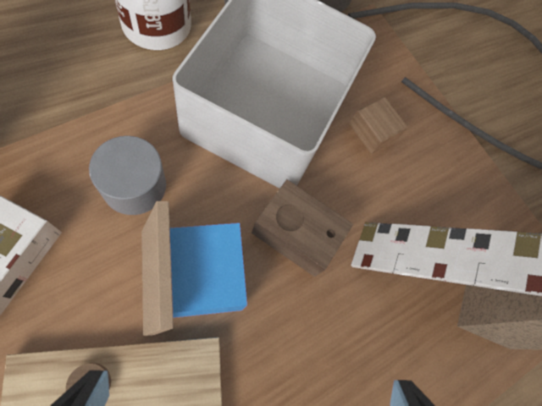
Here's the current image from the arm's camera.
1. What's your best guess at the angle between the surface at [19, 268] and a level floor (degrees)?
90°
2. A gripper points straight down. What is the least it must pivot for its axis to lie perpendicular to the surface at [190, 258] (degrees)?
0°
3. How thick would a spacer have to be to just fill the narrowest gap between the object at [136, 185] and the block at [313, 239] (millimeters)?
80 millimeters
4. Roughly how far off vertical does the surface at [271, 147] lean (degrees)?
0°
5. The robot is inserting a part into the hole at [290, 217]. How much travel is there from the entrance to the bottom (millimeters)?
4 millimeters
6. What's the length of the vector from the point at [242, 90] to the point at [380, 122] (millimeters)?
132 millimeters
